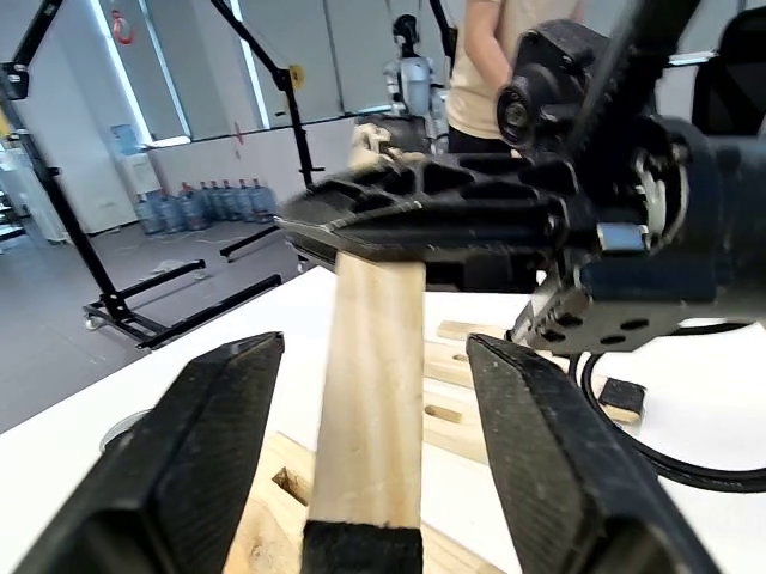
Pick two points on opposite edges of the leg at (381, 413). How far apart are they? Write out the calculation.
Actual size ≈ 2.6 cm
Edge pixels: (321, 413), (423, 414)
Apparent size = √((423 - 321)² + (414 - 413)²) = 102 px
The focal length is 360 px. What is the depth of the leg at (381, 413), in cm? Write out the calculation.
Depth = focal length · actual size / apparent size = 360 · 2.6 / 102 = 9.2 cm
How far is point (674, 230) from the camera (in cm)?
8.6
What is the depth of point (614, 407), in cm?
28.7
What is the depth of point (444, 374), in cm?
35.3
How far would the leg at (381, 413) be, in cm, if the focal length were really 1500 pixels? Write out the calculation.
Depth = focal length · actual size / apparent size = 1500 · 2.6 / 102 = 38.2 cm
